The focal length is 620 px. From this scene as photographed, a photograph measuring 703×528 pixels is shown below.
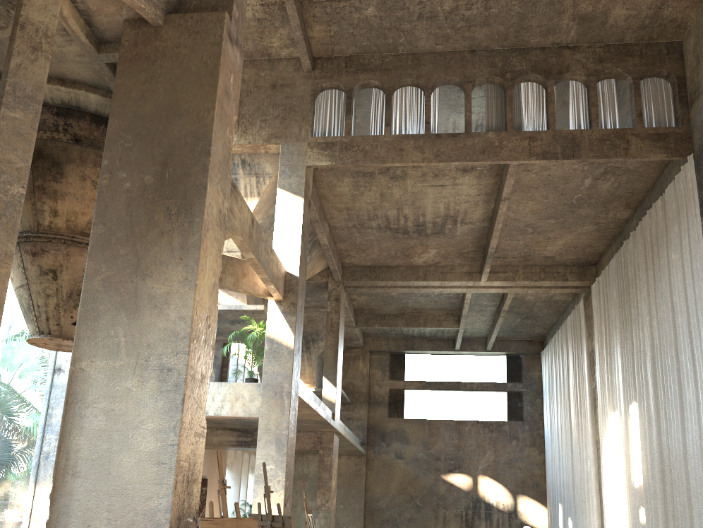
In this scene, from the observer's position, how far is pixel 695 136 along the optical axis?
42.5 feet

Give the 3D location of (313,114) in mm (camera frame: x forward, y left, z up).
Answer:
(14568, 853, 3335)

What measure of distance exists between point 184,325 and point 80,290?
361 centimetres

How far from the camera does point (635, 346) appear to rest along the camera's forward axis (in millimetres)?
15251

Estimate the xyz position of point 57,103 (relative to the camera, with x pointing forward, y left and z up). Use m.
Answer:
(8.01, 3.64, 1.96)

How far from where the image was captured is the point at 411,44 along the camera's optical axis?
47.4 ft

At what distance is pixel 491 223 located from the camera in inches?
674

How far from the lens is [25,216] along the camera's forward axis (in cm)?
817

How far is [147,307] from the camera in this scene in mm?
5567

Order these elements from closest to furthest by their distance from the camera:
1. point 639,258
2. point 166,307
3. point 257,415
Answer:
point 166,307
point 257,415
point 639,258

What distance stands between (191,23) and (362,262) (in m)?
14.2

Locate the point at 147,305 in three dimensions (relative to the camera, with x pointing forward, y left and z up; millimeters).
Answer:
(5576, 1838, -376)

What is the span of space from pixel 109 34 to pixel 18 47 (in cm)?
133

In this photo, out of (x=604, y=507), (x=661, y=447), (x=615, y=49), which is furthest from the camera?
(x=604, y=507)

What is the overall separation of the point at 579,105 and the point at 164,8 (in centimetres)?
1007

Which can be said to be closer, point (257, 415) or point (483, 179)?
point (257, 415)

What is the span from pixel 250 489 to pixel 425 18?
19.3 m

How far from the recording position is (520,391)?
2787 centimetres

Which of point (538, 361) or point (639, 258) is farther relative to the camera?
point (538, 361)

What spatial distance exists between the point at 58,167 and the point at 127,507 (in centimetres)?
490

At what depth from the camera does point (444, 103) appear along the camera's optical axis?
19738mm

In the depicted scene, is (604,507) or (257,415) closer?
(257,415)

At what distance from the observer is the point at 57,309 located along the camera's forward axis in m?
8.25
